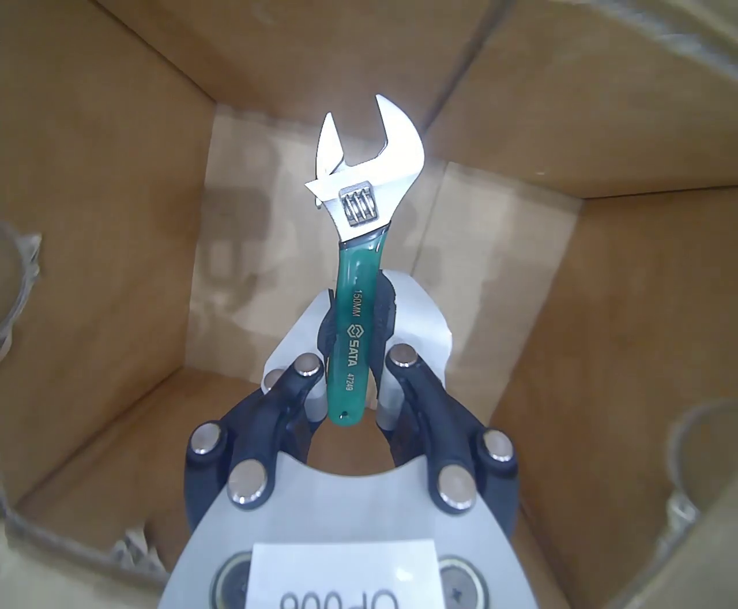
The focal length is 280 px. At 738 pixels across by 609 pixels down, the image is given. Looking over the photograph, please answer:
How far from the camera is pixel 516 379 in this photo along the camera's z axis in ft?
0.794

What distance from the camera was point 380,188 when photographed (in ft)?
0.353

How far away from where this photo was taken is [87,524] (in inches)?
4.60

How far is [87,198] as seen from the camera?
11.8cm

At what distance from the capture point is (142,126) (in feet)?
0.449

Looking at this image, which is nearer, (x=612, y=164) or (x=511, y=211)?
(x=612, y=164)

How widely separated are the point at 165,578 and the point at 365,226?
17.6 cm

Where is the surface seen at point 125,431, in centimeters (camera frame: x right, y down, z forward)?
(-15.1, 9.0, 17.2)

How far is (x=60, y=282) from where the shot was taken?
115 millimetres

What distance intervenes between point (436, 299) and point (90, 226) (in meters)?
0.222

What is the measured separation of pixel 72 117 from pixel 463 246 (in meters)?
0.234

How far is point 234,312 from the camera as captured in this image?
9.44 inches

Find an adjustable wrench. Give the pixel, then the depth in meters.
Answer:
(361, 190), 0.107 meters

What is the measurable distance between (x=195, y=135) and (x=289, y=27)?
0.402 feet

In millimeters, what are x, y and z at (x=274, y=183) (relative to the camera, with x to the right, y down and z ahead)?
(-67, -86, 215)

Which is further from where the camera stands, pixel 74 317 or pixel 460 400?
pixel 460 400

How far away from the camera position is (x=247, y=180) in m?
0.215

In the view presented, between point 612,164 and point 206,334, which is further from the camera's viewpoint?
point 206,334
